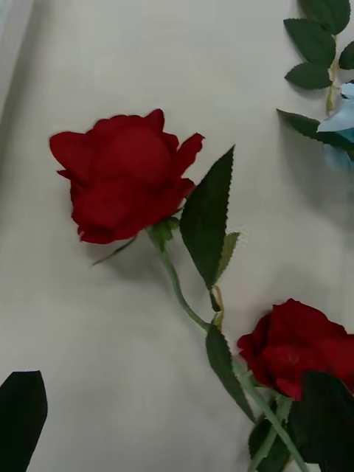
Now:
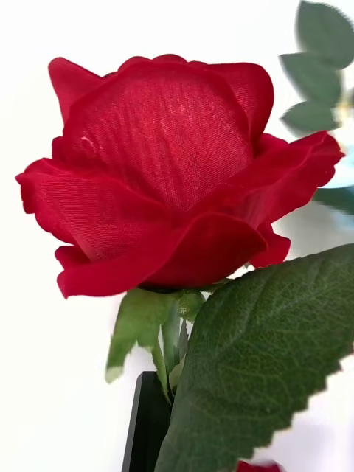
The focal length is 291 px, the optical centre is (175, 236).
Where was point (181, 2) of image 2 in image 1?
out of view
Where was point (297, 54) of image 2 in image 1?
[299, 20]
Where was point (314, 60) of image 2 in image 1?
[312, 26]
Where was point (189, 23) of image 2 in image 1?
out of view
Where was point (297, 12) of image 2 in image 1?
out of view
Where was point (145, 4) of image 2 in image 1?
out of view
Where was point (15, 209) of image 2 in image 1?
hidden
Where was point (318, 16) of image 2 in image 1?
out of view
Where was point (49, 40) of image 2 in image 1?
out of view
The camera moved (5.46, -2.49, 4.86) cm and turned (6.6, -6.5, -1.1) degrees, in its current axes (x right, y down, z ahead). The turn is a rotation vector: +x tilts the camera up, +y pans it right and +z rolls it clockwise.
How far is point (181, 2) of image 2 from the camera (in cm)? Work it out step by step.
Same point in image 1: out of view, so can't triangulate
Depth by eye ≈ 21.9 cm
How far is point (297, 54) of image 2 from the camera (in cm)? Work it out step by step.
Same point in image 1: (299, 20)
Lens distortion: small
With the camera's turn undone = (299, 20) rotated by (-6.6, 6.5, 1.1) degrees = (333, 61)
Disparity in x = 333 - 297 = 36 px
Pixels from centre = 333 - 175 = 158 px
Depth = (focal length * move right - pixels from centre * move ahead) / disparity = (291 * 5.46 - 158 * 4.86) / 36 = (1588.86 - 767.88) / 36 = 820.98 / 36 = 22.8 cm
